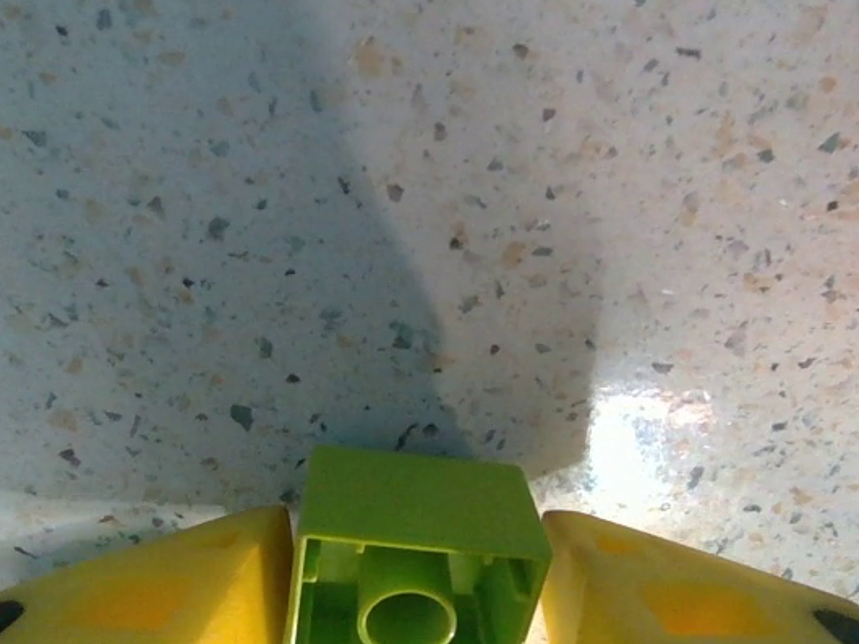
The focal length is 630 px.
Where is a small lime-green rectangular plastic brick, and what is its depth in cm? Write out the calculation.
Pixel: (422, 555)
Edge pixels: (293, 572), (537, 598)
Size in pixels = √((537 - 293)² + (598 - 572)²) = 245 px
True size ≈ 3.1 cm
Depth = focal length · true size / size in pixels = 630 · 3.1 / 245 = 8.0 cm
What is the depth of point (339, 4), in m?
0.075
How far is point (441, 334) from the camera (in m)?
0.091
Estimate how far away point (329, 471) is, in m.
0.087
